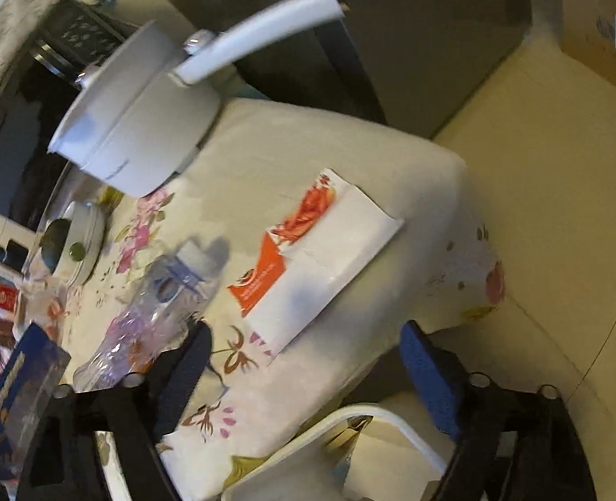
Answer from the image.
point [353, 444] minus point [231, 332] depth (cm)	15
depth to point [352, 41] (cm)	26
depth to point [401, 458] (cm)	25
